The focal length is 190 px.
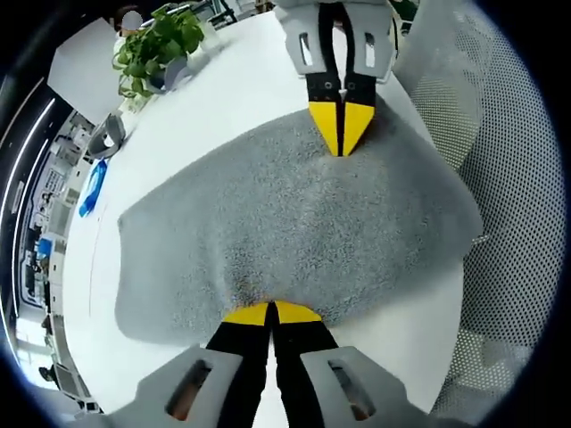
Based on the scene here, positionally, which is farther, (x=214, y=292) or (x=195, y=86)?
(x=195, y=86)

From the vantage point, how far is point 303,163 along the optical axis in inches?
5.81

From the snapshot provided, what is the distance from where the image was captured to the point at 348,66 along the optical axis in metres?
0.093

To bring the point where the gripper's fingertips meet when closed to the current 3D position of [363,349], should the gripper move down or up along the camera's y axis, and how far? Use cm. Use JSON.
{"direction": "down", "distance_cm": 3.8}

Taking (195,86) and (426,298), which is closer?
(426,298)

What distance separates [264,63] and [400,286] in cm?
39.0

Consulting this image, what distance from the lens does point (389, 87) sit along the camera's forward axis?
166 millimetres

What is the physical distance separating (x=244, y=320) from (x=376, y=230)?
0.098 m

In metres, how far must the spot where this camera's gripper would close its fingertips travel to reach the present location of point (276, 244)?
0.032

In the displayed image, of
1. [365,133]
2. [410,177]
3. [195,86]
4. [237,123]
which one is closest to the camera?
[410,177]

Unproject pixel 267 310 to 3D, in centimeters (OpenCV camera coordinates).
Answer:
(-0.7, 5.2, 9.7)

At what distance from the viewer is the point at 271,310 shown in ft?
0.335

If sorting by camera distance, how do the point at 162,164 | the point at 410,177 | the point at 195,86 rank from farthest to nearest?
the point at 195,86 > the point at 162,164 > the point at 410,177

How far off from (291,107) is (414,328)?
242mm

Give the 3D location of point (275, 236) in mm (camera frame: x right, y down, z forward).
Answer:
(-3, 14, 133)

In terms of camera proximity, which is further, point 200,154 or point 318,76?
point 200,154

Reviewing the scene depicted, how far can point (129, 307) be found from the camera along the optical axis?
153 mm

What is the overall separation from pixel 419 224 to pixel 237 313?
13.0 cm

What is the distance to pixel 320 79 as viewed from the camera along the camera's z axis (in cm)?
10.6

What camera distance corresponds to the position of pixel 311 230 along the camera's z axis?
0.417ft

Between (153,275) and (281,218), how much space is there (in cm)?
14.3

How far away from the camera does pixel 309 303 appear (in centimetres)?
11.1

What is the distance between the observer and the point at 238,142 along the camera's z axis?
18.2 cm

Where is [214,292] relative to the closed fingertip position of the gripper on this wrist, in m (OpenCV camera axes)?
(-0.047, 0.006, 0.005)

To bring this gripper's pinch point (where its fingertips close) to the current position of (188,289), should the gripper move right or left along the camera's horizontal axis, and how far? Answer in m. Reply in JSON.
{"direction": "left", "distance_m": 0.074}

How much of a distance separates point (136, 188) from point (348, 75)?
33.0cm

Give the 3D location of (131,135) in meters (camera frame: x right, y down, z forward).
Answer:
(-0.429, -0.234, 0.382)
